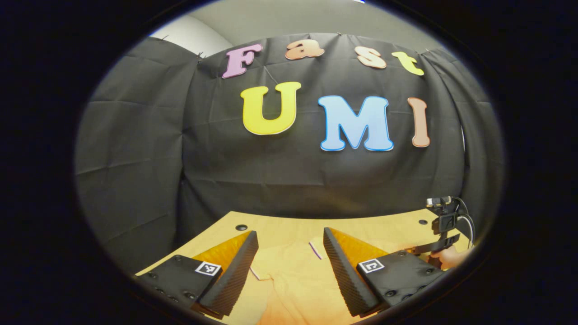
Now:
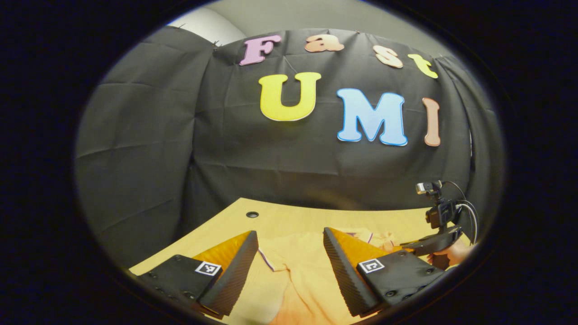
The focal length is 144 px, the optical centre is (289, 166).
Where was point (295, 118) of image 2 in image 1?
[277, 131]
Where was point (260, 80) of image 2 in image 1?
[241, 93]
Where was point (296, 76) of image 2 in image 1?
[276, 86]
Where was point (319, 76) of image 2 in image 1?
[299, 85]
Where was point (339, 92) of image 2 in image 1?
[321, 100]
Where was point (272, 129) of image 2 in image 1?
[256, 143]
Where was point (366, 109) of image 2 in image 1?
[349, 115]
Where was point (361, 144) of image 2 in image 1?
[346, 153]
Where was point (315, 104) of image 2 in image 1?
[296, 116]
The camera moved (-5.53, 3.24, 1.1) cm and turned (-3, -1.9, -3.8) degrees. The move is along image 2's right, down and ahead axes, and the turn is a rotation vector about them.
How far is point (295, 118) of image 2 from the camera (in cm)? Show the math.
Match in image 1: (277, 131)
Lens distortion: too large to triangulate
Depth by eye ≈ 73.9 cm
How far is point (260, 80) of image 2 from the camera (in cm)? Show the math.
Match in image 1: (241, 93)
Lens distortion: too large to triangulate
Depth by eye ≈ 73.8 cm
